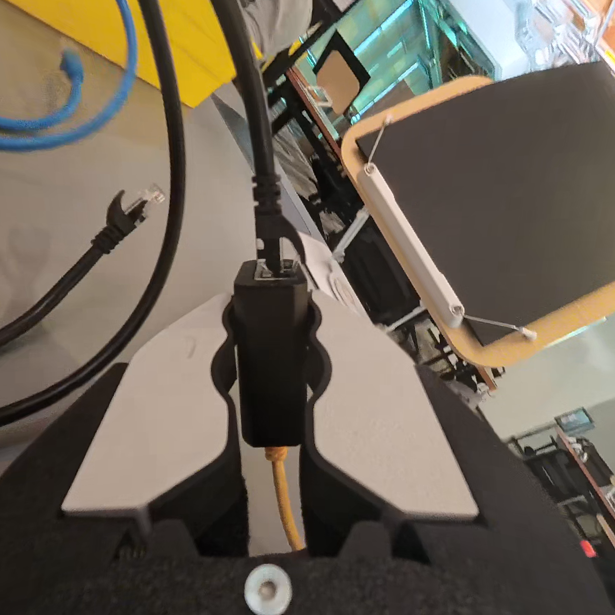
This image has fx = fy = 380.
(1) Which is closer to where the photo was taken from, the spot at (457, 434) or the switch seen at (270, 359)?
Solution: The closer one is the spot at (457, 434).
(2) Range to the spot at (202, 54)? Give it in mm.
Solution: 401 millimeters or so.
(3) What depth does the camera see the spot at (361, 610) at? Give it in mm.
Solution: Somewhere near 46 millimeters.
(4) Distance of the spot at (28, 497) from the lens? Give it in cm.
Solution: 5.8 centimeters, roughly.
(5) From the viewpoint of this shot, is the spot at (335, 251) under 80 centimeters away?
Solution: yes
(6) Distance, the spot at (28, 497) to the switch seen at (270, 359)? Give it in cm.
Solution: ~6.5 centimeters
